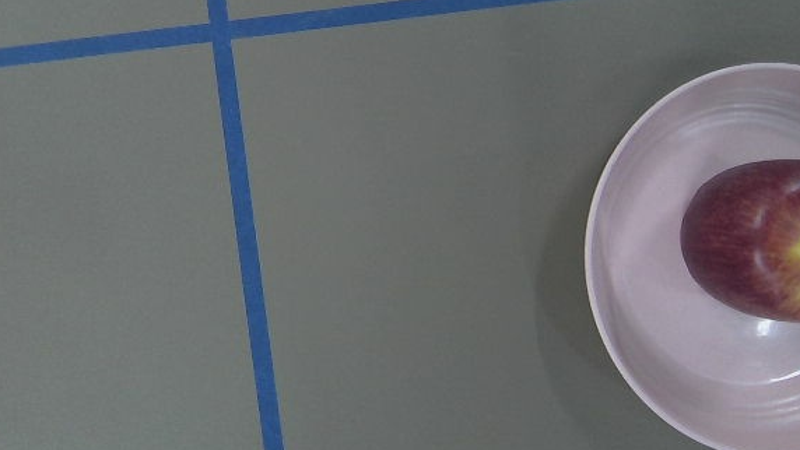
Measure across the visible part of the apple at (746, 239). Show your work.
True span ≈ 7.0 cm
Edge pixels: (746, 164), (746, 312)
Span in pixels = 312 − 164 = 148 px
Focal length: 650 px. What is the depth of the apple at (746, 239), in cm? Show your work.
Distance = focal length × true span / span in pixels = 650 × 7.0 / 148 = 30.7 cm
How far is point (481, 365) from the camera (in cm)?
34.5
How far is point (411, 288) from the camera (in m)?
0.345
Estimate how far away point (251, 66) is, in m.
0.347
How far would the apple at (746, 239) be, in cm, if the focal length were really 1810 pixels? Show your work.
Distance = focal length × true span / span in pixels = 1810 × 7.0 / 148 = 85.6 cm
